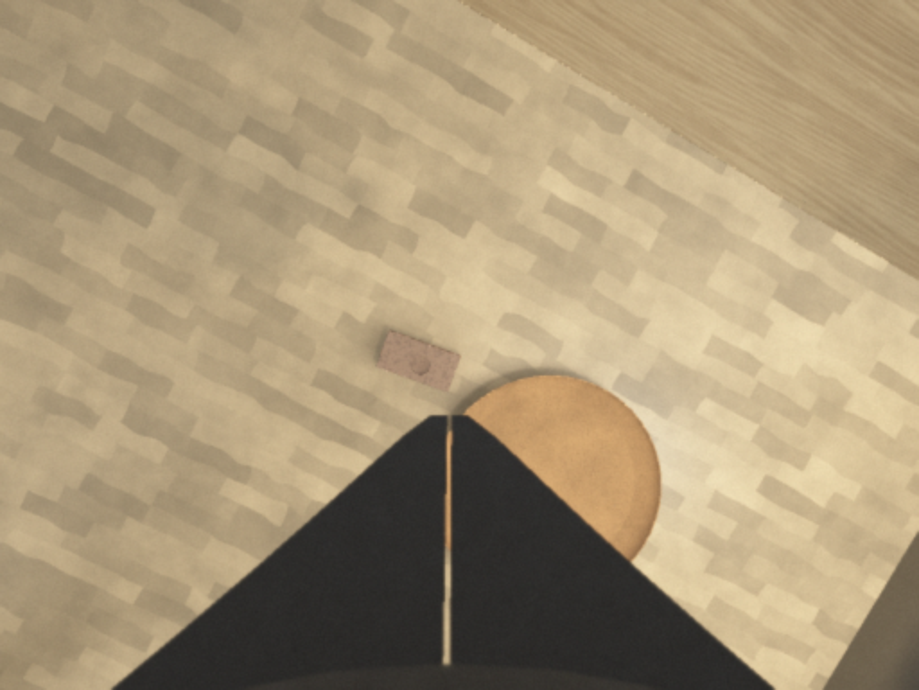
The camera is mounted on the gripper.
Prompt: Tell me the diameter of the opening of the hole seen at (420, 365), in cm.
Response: 1.5cm

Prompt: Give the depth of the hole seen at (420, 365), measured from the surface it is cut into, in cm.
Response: 0.5cm

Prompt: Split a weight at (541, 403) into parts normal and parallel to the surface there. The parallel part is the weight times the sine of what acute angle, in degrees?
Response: 1°

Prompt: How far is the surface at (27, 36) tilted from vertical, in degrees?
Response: 90°

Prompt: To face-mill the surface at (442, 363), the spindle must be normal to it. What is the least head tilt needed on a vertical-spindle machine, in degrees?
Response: 1°

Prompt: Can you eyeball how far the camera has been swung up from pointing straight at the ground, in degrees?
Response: 5°

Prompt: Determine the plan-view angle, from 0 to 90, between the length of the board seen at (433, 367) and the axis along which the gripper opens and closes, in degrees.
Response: 19°

